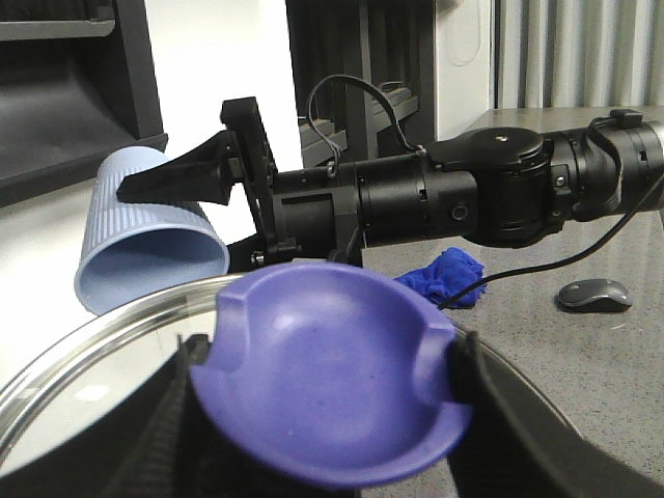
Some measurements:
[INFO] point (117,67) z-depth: 19 in
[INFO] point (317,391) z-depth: 4 in
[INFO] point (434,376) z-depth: 4 in
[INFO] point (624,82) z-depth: 92 in
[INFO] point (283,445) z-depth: 4 in
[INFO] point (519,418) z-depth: 4 in
